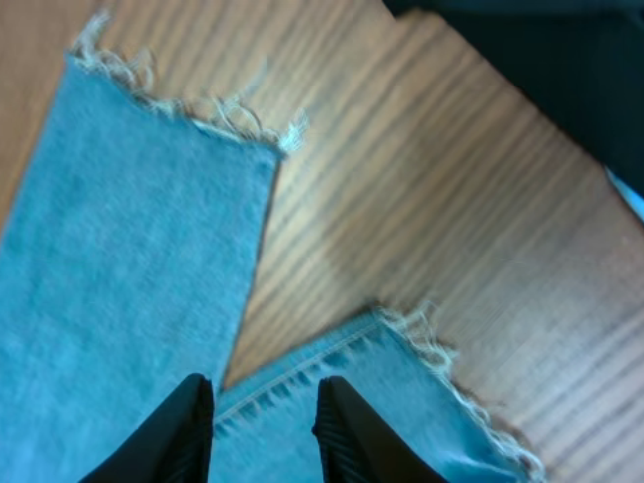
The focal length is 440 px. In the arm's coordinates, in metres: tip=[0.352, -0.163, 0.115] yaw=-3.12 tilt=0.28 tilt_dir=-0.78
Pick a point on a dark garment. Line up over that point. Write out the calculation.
Dark garment: pixel (596, 55)
Spot straight below the gripper: (314, 255)
Gap right in the picture ~ 0.102 m
Gap up in the picture ~ 0.087 m
Picture right, in the arm's axes = (cos(yaw), sin(yaw)) = (cos(-3.12), sin(-3.12)) = (-1.000, -0.022)
Picture up, in the arm's axes = (-sin(yaw), cos(yaw)) = (0.022, -1.000)
Move = gap right * picture right + gap up * picture up = 0.102 * (-1.000, -0.022) + 0.087 * (0.022, -1.000) = (-0.100, -0.089) m
Target = tip + move = (0.352, -0.163) + (-0.100, -0.089) = (0.252, -0.252) m
Length of the move = sqrt((-0.100)**2 + (-0.089)**2) = 0.134 m
Lined up already (within 0.02 m)? 0.134 >= 0.02, so no
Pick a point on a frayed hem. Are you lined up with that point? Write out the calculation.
Frayed hem: pixel (130, 73)
Spot straight below the gripper: (314, 255)
Gap right in the picture ~ -0.094 m
Gap up in the picture ~ 0.088 m
Picture right, in the arm's axes = (cos(yaw), sin(yaw)) = (cos(-3.12), sin(-3.12)) = (-1.000, -0.022)
Picture up, in the arm's axes = (-sin(yaw), cos(yaw)) = (0.022, -1.000)
Move = gap right * picture right + gap up * picture up = -0.094 * (-1.000, -0.022) + 0.088 * (0.022, -1.000) = (0.096, -0.086) m
Target = tip + move = (0.352, -0.163) + (0.096, -0.086) = (0.448, -0.249) m
Length of the move = sqrt(0.096**2 + (-0.086)**2) = 0.129 m
Lined up (within 0.02 m)? 0.129 >= 0.02, so no
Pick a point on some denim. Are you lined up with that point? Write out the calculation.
Denim: pixel (110, 307)
Spot straight below the gripper: (314, 255)
Gap right in the picture ~ -0.114 m
Gap up in the picture ~ -0.038 m
Picture right, in the arm's axes = (cos(yaw), sin(yaw)) = (cos(-3.12), sin(-3.12)) = (-1.000, -0.022)
Picture up, in the arm's axes = (-sin(yaw), cos(yaw)) = (0.022, -1.000)
Move = gap right * picture right + gap up * picture up = -0.114 * (-1.000, -0.022) + (-0.038) * (0.022, -1.000) = (0.113, 0.041) m
Target = tip + move = (0.352, -0.163) + (0.113, 0.041) = (0.465, -0.122) m
Length of the move = sqrt(0.113**2 + 0.041**2) = 0.120 m
Lined up (within 0.02 m)? 0.120 >= 0.02, so no
